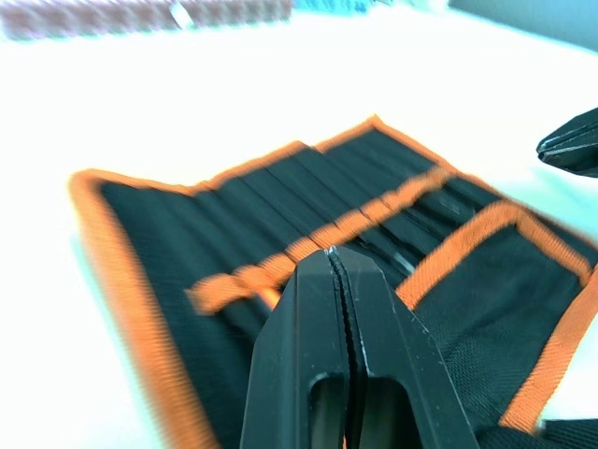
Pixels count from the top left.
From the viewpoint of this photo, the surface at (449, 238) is seventeen centimetres away.
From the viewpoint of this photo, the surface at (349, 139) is twenty-three centimetres away.
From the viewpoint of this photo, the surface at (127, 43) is thirty centimetres away.
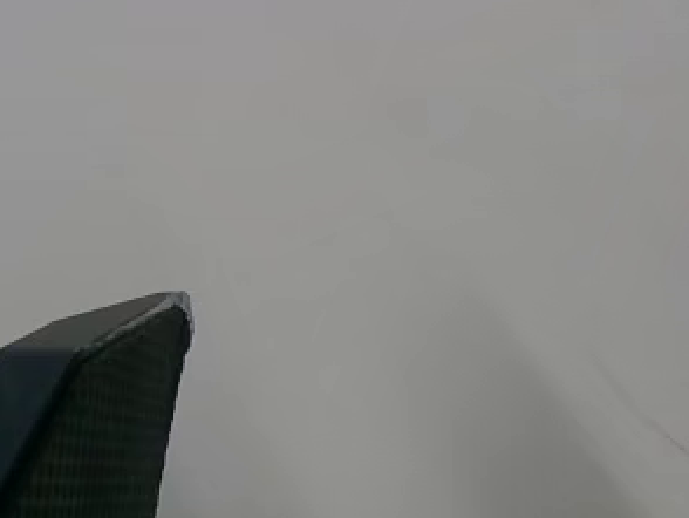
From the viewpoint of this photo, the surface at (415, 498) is fourteen centimetres away.
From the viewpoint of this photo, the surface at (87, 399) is eight centimetres away.
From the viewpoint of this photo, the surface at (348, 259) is seventeen centimetres away.
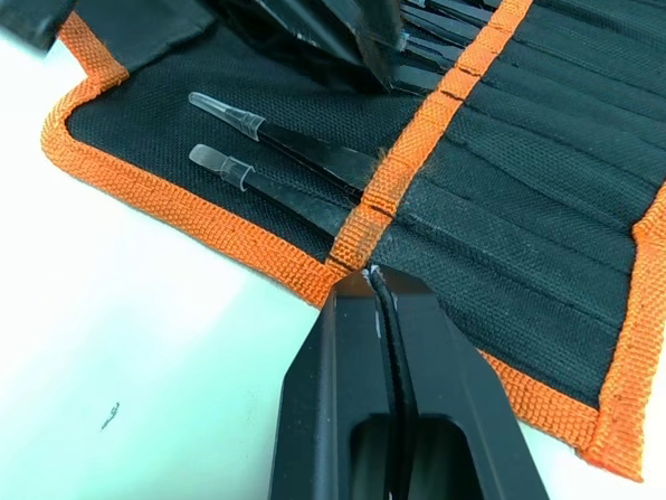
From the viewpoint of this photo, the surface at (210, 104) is thirteen centimetres away.
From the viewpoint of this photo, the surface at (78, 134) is thirteen centimetres away.
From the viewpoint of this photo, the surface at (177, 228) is twelve centimetres away.
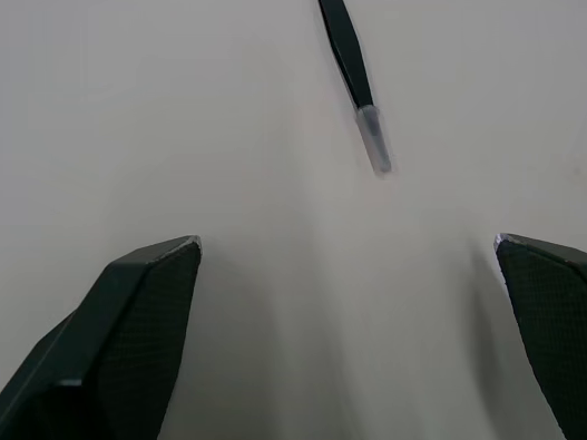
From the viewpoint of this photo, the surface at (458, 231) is eleven centimetres away.
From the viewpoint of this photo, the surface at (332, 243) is eleven centimetres away.
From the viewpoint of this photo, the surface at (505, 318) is ten centimetres away.
